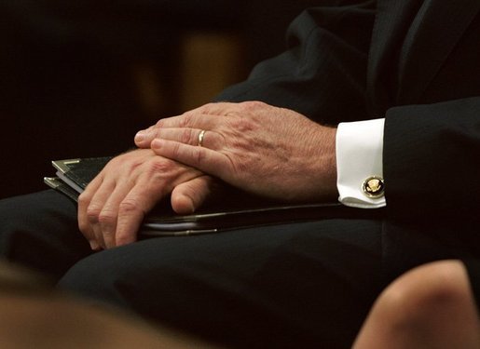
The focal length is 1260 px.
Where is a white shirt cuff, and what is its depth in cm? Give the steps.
Position in the image: (359, 161)
Edges: (357, 207), (361, 121)
Size in the image = sqrt((361 - 357)**2 + (207 - 121)**2) = 86 px
Physical size ~ 7.2 cm
Distance = focal length * physical size / size in the image = 1260 * 7.2 / 86 = 105.5 cm
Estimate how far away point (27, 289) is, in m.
0.589
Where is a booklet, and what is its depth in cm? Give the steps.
Position in the image: (209, 215)
Edges: (44, 179), (377, 215)
Size in the image = sqrt((377 - 44)**2 + (215 - 179)**2) = 335 px
Physical size ~ 27.5 cm
Distance = focal length * physical size / size in the image = 1260 * 27.5 / 335 = 103.4 cm
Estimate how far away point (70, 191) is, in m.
1.150
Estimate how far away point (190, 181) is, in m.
1.057
